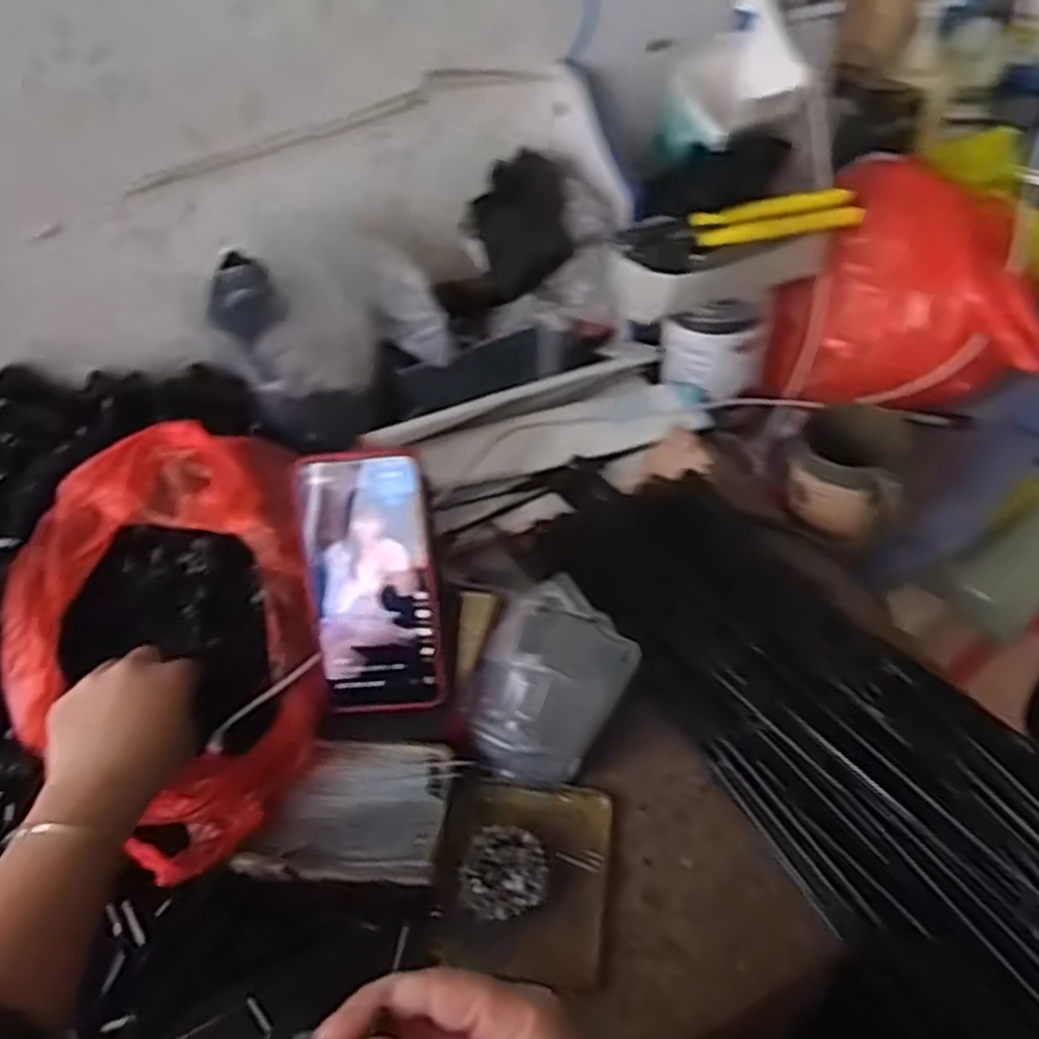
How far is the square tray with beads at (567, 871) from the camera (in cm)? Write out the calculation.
Edges: (533, 789), (511, 982)
True span across the view: about 11.6 cm
Span in pixels = sqrt((533 - 511)^2 + (982 - 789)^2) = 194 px
Focal length: about 860 px
Depth = focal length * true span / span in pixels = 860 * 11.6 / 194 = 51.4 cm
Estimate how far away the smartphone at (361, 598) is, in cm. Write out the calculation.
Edges: (355, 452), (392, 711)
True span across the view: about 16.2 cm
Span in pixels = sqrt((392 - 355)^2 + (711 - 452)^2) = 262 px
Depth = focal length * true span / span in pixels = 860 * 16.2 / 262 = 53.2 cm
